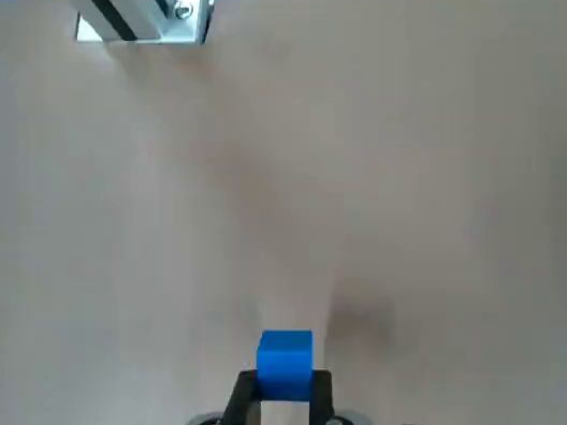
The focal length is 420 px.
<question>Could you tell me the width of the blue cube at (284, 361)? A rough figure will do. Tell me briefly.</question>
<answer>Something like 2 centimetres.</answer>
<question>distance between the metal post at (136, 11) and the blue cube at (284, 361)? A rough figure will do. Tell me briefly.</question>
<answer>roughly 21 centimetres</answer>
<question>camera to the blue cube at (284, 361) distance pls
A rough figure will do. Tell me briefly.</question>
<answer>About 15 centimetres.</answer>
